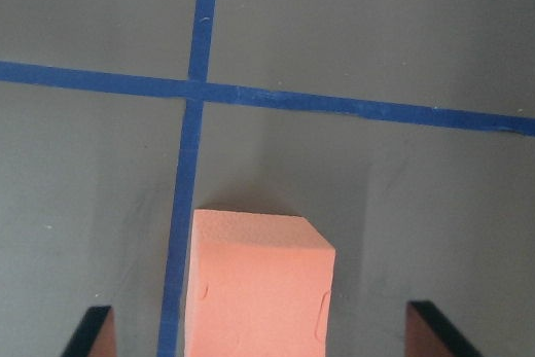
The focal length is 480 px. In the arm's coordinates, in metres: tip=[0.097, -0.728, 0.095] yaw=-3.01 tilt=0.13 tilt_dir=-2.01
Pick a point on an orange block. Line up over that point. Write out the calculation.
Orange block: at (261, 269)
Where the gripper would land: (244, 281)
Error right in the image ≈ 0.008 m
Error up in the image ≈ 0.005 m
Image right, in the arm's axes = (cos(yaw), sin(yaw)) = (cos(-3.01), sin(-3.01)) = (-0.991, -0.131)
Image up, in the arm's axes = (-sin(yaw), cos(yaw)) = (0.131, -0.991)
Move = error right * image right + error up * image up = 0.008 * (-0.991, -0.131) + 0.005 * (0.131, -0.991) = (-0.007, -0.006) m
New position = tip + move = (0.097, -0.728) + (-0.007, -0.006) = (0.090, -0.734) m
Distance to move = sqrt((-0.007)^2 + (-0.006)^2) = 0.009 m
Lined up already (within 0.02 m)? 0.009 < 0.02, so yes
